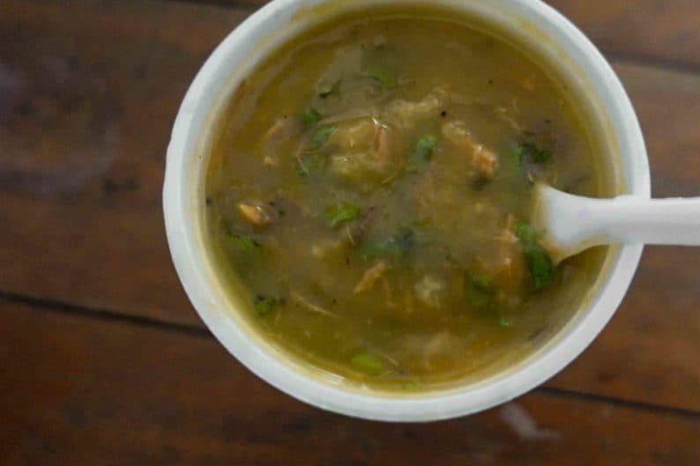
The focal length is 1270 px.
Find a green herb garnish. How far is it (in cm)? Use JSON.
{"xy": [535, 256], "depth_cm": 28.6}
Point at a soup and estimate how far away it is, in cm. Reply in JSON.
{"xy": [401, 200], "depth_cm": 28.7}
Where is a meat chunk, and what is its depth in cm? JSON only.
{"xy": [414, 110], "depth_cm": 29.0}
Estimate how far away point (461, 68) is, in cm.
29.7
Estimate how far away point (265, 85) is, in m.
0.296
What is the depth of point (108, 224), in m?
0.342
